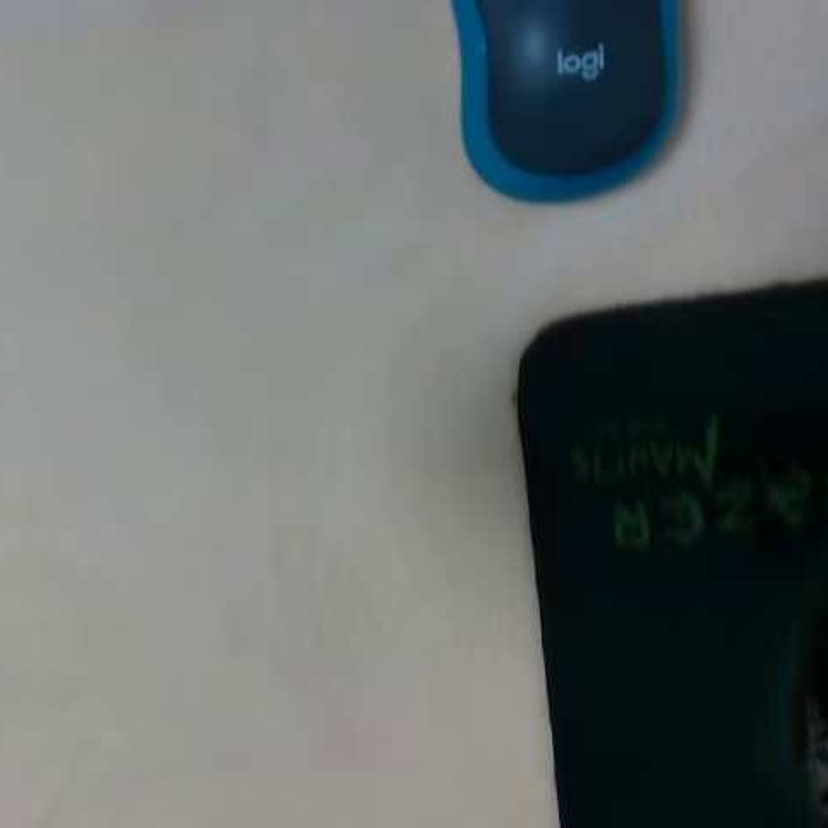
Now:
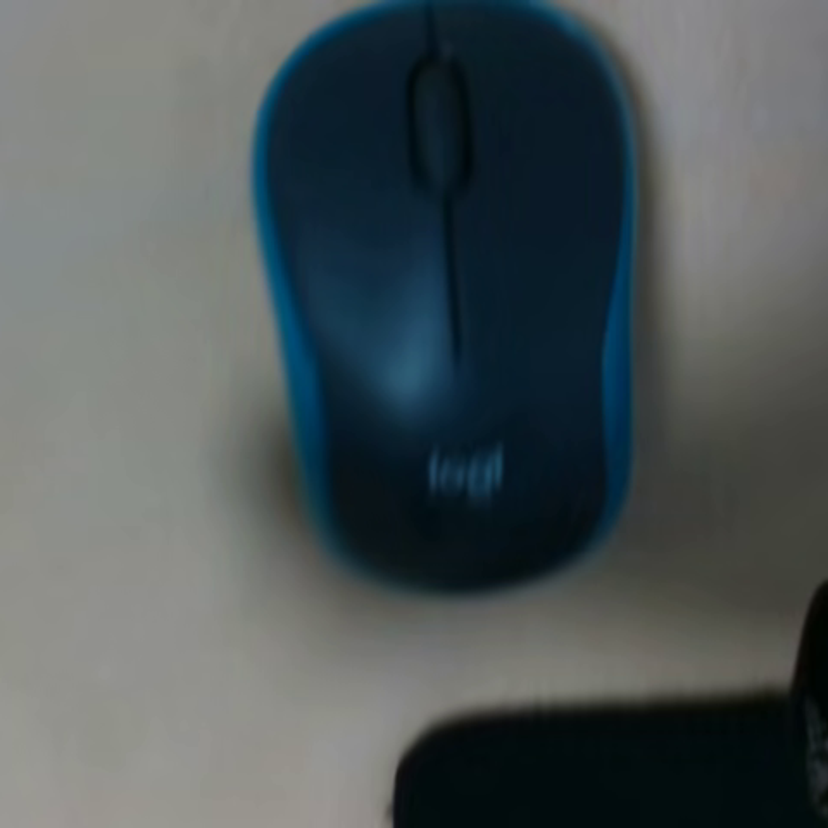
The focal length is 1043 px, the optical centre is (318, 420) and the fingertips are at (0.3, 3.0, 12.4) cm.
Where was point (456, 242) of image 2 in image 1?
out of view
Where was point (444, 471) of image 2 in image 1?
[566, 63]
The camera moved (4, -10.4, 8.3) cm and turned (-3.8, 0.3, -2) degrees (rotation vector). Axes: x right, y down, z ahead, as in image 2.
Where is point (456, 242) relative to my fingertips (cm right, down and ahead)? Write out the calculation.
Same point in image 1: out of view, so can't triangulate
Depth ≈ 15.0 cm
Right of the camera = (x - centre x) * depth / focal length = (456 - 318) * 15.0 / 1043 = 2.0 cm
Down from the camera = (y - centre y) * depth / focal length = (242 - 420) * 15.0 / 1043 = -2.6 cm
Offset = (right, down, depth) - fingertips = (2.0, -2.6, 15.0) - (0.3, 3.0, 12.4) = (1.7, -5.6, 2.6) cm
Between the fingers? no
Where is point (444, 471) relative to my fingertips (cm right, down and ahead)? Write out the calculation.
Same point in image 1: (566, 63)
Lens distortion: small
With the camera's turn undone = (566, 63) rotated by (3.8, -0.3, 2) degrees = (580, -7)
Parallax in y = -7 - 471 = -478 px
Pixels from centre = -7 - 420 = -427 px
Depth = (focal length * move down - pixels from centre * move ahead) / parallax = (1043 * (-10.4) - (-427) * 8.3) / (-478) = (-10847.2 - (-3544.1)) / (-478) = -7303.1 / (-478) = 15.3 cm
Right of the camera = (x - centre x) * depth / focal length = (444 - 318) * 15.3 / 1043 = 1.8 cm
Down from the camera = (y - centre y) * depth / focal length = (471 - 420) * 15.3 / 1043 = 0.7 cm
Offset = (right, down, depth) - fingertips = (1.8, 0.7, 15.3) - (0.3, 3.0, 12.4) = (1.5, -2.3, 2.9) cm
Between the fingers? no
